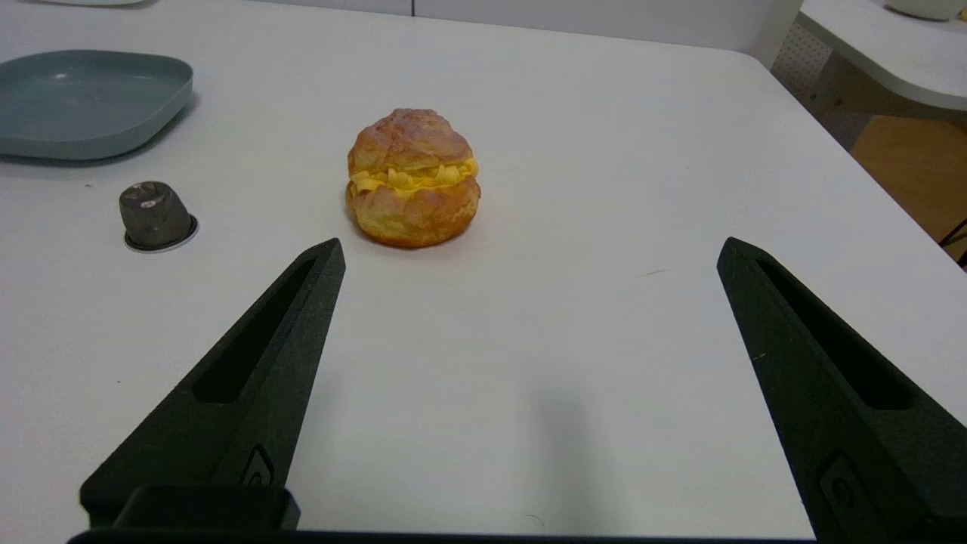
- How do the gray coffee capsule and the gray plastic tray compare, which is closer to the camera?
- the gray coffee capsule
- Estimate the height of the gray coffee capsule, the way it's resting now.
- 1.1in
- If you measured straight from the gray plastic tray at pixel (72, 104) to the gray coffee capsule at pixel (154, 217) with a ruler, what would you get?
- 7.6in
